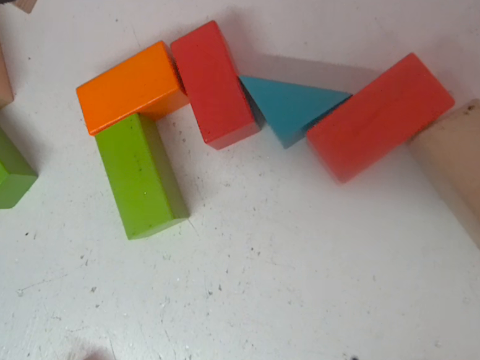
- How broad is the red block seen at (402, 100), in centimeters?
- About 2.9 centimeters.
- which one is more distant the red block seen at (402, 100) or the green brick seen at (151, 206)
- The green brick.
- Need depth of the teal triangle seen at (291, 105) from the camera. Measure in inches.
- About 8.3 inches.
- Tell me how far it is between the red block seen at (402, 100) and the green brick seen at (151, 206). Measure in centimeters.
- About 13.4 centimeters.
